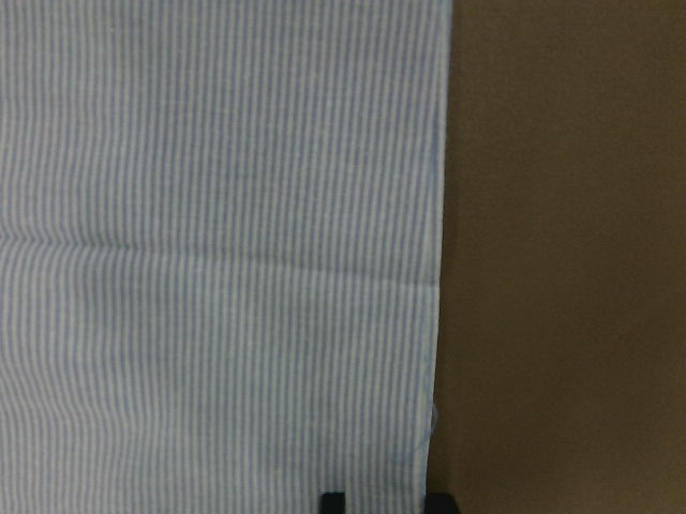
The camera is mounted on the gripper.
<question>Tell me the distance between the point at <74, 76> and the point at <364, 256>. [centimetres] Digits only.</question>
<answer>9.5</answer>
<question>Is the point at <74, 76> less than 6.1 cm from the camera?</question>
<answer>no</answer>
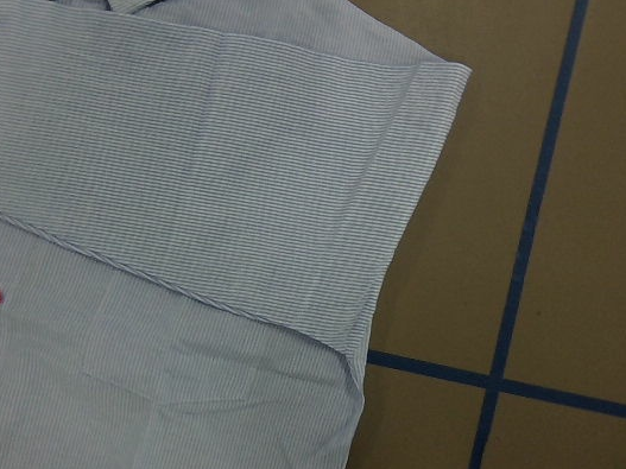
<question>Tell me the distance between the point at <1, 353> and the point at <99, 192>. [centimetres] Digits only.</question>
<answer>12.7</answer>
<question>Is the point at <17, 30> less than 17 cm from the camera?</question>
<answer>no</answer>
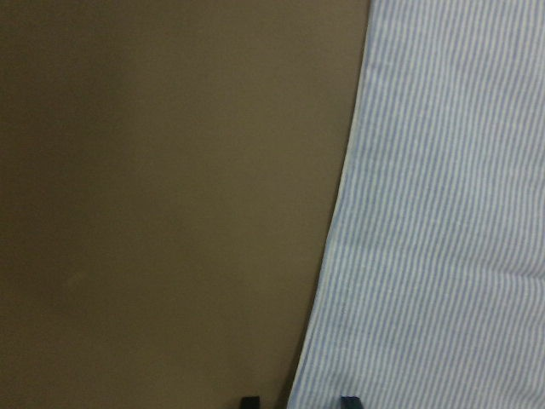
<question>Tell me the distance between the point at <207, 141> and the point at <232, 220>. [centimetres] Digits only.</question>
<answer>3.1</answer>
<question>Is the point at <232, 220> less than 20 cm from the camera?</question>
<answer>yes</answer>
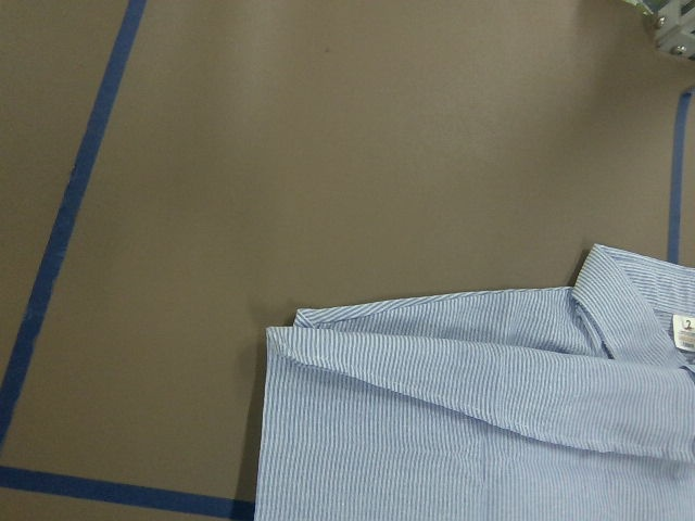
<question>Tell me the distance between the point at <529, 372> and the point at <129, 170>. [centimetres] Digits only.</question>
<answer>26.4</answer>
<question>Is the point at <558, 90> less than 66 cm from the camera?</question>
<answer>yes</answer>
